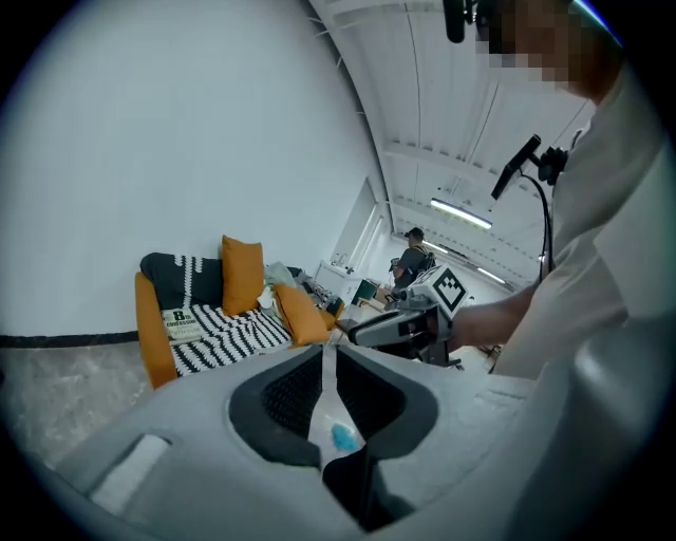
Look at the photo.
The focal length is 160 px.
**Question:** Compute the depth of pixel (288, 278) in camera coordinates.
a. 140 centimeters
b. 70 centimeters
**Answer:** a.

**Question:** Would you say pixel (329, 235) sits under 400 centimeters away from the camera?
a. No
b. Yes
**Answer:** b.

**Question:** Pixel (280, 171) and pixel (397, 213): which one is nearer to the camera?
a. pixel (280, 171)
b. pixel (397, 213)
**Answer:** a.

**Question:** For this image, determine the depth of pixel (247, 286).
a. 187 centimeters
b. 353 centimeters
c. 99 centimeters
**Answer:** c.

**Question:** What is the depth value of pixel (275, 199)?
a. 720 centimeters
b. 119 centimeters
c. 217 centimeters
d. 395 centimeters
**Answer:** b.

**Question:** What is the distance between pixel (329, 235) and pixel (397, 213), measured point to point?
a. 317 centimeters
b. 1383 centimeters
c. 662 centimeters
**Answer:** a.

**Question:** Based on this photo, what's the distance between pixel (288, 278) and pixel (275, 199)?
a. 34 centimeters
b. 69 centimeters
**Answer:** b.

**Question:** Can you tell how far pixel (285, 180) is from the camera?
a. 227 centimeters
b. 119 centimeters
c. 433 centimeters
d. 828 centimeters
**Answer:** b.

